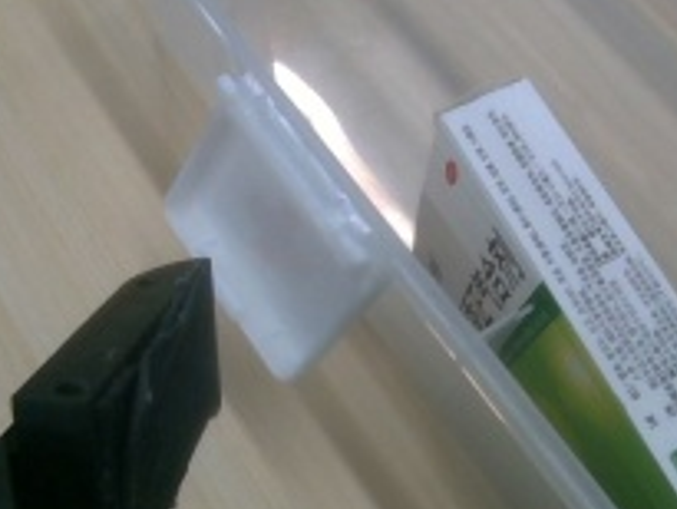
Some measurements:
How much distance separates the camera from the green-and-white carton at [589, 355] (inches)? 6.3 in.
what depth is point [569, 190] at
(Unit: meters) 0.173 m.
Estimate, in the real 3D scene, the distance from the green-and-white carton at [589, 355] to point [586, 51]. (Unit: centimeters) 18.9 cm.
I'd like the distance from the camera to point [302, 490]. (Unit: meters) 0.242 m.
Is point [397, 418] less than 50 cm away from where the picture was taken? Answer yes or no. Yes.
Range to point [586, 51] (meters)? 0.304 m.
